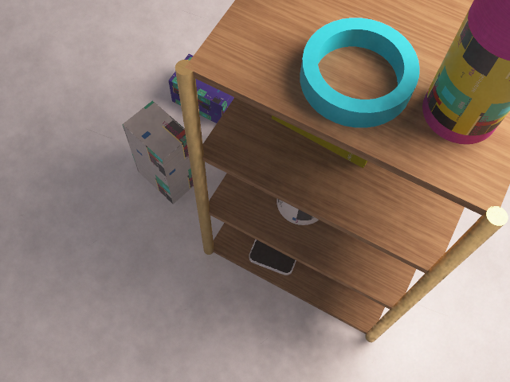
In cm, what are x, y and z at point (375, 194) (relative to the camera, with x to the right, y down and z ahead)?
(13.8, 0.4, 66.2)

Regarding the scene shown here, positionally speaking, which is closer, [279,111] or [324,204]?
[279,111]

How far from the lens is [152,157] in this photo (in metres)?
0.896

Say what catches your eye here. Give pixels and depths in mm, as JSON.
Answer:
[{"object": "box", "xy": [160, 150], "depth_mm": 876}]

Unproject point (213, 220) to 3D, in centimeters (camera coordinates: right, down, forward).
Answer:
(-7.1, 5.2, 100.5)

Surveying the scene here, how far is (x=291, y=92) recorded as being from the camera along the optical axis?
52.2 cm

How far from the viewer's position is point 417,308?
3.113 feet

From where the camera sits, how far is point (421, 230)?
2.115ft

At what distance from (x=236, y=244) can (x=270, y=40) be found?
0.491 m

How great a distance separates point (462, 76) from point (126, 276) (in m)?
0.677

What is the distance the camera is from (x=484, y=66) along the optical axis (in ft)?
1.368

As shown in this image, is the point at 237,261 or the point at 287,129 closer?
the point at 287,129

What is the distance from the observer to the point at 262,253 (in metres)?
0.963

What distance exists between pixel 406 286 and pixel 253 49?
41.2cm

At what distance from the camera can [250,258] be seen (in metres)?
0.959

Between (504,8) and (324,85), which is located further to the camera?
(324,85)

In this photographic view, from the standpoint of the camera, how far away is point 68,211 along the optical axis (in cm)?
100.5

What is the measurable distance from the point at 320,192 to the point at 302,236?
16.3cm
